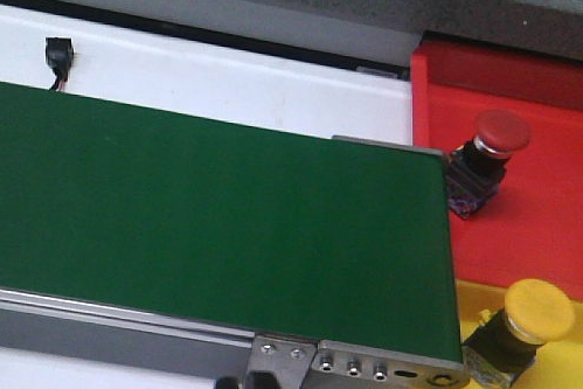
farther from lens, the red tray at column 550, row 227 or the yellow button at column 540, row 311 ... The red tray
